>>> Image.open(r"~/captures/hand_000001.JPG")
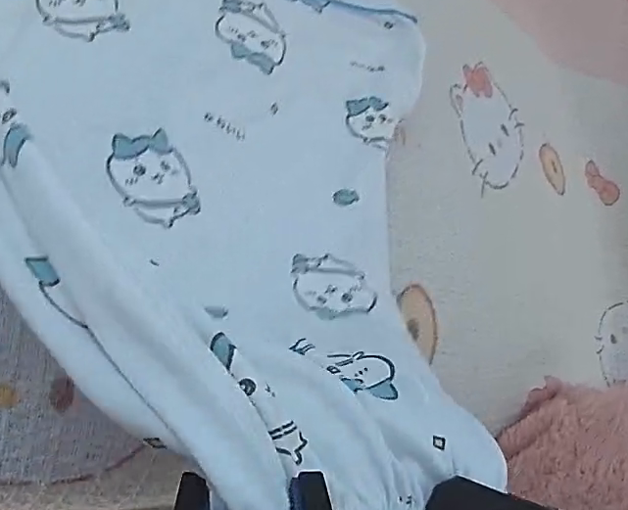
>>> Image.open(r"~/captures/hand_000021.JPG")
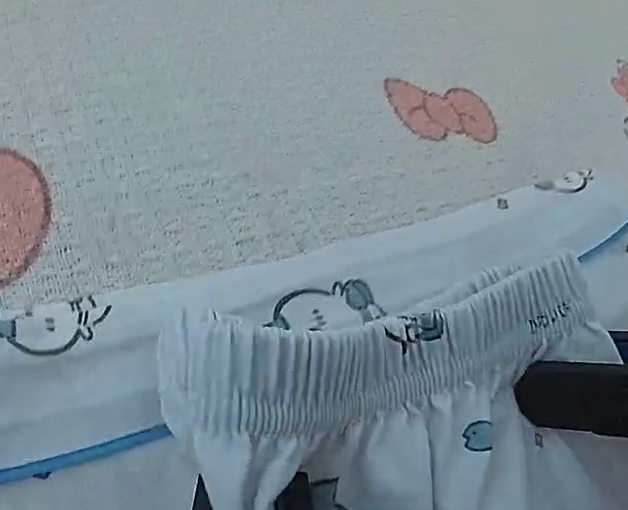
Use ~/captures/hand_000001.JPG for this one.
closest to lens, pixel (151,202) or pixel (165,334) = pixel (165,334)
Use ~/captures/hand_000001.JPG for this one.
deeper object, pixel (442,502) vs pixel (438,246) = pixel (438,246)
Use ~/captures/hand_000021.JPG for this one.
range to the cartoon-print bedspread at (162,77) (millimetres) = 209
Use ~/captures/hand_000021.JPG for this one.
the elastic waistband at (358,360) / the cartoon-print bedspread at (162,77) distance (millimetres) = 138
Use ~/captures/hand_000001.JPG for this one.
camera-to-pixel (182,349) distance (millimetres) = 137
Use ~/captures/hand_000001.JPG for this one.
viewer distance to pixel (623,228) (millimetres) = 665
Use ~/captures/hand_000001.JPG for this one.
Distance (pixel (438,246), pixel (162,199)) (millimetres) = 218
